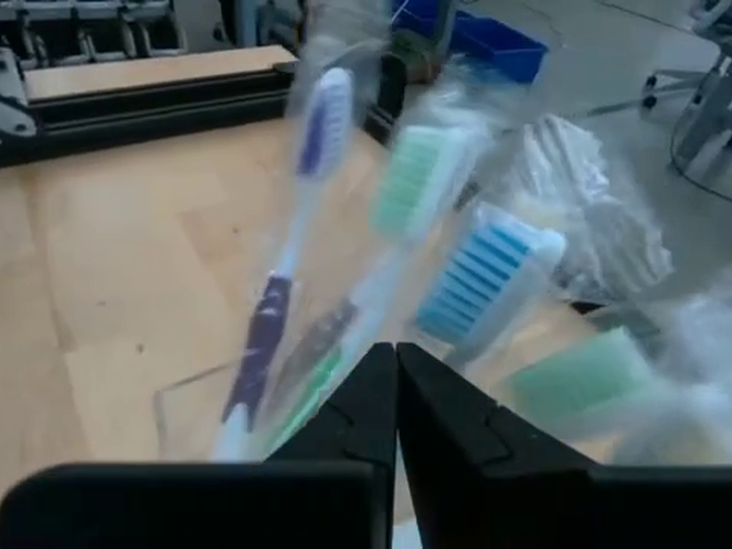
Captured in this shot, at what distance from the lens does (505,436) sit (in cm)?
6.5

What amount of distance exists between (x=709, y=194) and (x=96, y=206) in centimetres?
253.6

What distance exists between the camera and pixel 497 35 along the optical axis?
9.541ft

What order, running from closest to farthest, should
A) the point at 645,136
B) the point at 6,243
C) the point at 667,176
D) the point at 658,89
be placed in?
the point at 6,243, the point at 667,176, the point at 645,136, the point at 658,89

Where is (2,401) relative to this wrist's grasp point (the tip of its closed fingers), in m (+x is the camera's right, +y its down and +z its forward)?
(-0.186, 0.044, 0.125)

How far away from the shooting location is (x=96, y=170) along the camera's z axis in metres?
0.38

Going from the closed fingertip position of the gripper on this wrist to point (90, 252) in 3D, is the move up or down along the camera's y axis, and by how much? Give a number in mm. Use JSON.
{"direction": "up", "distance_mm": 34}

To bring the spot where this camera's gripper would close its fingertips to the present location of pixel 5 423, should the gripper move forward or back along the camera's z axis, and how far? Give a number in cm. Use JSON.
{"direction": "forward", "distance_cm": 11.7}

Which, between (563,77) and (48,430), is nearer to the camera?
(48,430)

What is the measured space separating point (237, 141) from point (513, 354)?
0.994 ft

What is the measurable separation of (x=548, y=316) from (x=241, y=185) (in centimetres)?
24.9

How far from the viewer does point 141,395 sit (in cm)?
24.8

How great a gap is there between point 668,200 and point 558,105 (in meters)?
0.89

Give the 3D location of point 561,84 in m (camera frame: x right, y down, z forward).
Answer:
(1.150, -1.119, 2.953)

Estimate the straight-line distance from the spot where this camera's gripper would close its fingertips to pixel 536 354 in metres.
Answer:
0.22

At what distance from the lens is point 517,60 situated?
2778mm

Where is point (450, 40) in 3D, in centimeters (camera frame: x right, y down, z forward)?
(47.6, -132.6, 281.6)

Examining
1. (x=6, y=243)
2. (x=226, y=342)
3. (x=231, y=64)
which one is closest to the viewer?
(x=226, y=342)

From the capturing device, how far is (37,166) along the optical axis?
37.7 centimetres

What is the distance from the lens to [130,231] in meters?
0.34

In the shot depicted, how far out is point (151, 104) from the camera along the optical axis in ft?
1.46

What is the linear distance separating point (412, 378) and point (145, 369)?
0.712 feet

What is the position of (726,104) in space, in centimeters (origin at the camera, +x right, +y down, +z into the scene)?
(157.5, -74.4, 221.5)

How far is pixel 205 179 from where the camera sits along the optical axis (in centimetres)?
39.4

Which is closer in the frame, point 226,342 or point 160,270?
point 226,342

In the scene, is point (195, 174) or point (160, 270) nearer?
point (160, 270)

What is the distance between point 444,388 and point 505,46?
10.558ft
